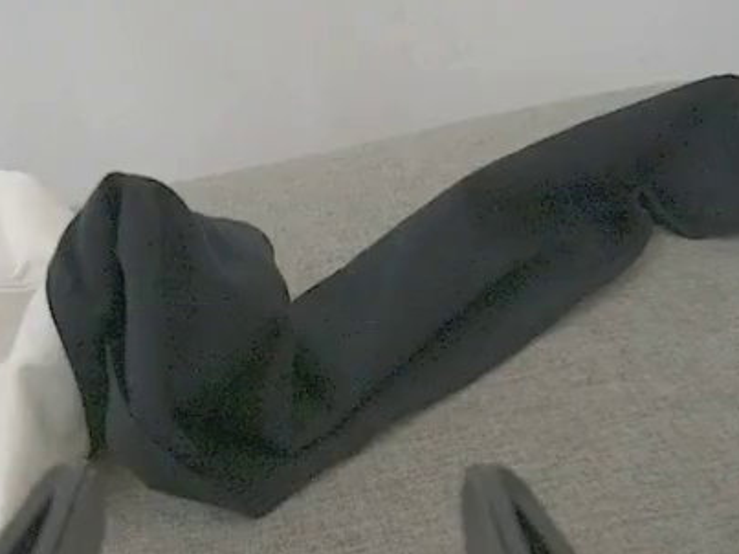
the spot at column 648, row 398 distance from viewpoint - 9.9 in
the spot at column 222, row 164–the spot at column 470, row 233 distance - 13.7 in
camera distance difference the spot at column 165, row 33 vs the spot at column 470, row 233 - 10.6 in
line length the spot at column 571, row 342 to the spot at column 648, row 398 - 1.3 in
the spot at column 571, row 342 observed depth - 10.9 in
